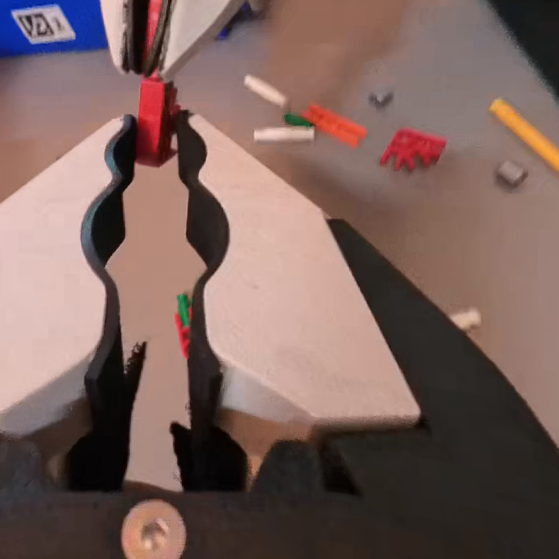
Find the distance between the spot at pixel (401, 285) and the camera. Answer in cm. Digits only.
9

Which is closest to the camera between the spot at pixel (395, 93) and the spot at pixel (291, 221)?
spot at pixel (291, 221)

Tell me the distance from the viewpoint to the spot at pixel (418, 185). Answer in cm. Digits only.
27

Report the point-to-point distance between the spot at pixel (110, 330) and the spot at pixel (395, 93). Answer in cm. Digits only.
27

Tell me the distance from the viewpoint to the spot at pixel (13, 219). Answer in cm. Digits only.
9

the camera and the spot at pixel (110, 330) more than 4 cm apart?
yes

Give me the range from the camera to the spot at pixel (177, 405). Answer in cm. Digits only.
24

